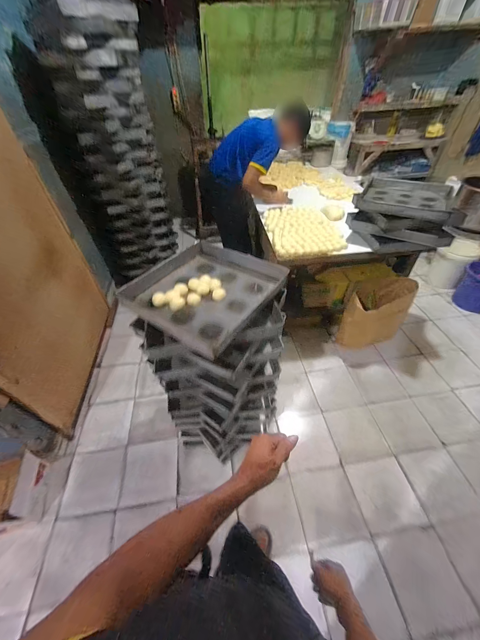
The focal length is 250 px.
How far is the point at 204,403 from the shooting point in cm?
101.9

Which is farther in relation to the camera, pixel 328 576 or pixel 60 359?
pixel 60 359

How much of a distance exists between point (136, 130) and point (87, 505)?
2307 mm

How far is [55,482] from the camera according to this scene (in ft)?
4.35

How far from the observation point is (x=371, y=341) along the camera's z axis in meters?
1.84

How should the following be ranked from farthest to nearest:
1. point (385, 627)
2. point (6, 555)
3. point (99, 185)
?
point (99, 185)
point (6, 555)
point (385, 627)

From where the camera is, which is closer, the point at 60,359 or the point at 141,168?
the point at 60,359

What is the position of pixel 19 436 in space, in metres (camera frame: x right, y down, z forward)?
(-1.179, 0.621, 1.315)

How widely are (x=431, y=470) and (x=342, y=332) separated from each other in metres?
0.95

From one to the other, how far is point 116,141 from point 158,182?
1.371 ft

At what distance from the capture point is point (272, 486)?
1.25 meters

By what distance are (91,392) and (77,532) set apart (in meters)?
0.79

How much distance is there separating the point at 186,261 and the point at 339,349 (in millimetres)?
1399

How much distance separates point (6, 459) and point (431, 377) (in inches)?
101.18

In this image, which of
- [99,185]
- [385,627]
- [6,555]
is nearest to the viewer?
[385,627]

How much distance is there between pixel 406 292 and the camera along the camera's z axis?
167.7cm

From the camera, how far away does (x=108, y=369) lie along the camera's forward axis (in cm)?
183.5

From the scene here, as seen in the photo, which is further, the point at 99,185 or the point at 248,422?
the point at 99,185

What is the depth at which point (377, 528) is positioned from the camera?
3.704ft

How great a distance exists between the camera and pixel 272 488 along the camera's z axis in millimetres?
1252

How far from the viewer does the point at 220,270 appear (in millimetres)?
1034

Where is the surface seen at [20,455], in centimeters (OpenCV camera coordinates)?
(-118.6, 73.2, 132.8)

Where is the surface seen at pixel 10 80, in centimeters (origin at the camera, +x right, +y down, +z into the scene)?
(-118.8, -123.9, 127.4)
